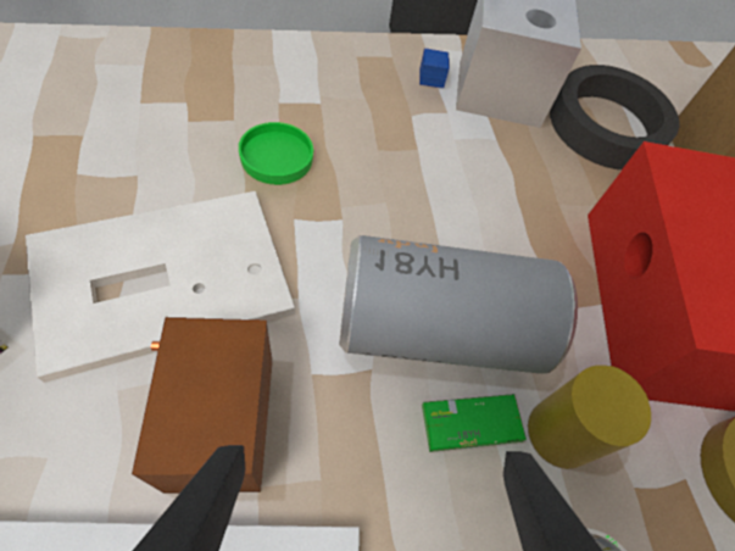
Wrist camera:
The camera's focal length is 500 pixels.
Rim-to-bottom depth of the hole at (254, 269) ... 3 millimeters
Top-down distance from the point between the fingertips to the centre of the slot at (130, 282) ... 179 millimeters
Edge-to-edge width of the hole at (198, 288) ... 7 millimeters
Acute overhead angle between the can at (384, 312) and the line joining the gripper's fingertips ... 2 deg
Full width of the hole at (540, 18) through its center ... 24 millimeters
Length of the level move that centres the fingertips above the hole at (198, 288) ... 155 millimeters
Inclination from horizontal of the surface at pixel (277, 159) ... 0 deg
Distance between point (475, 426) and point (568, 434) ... 51 millimeters
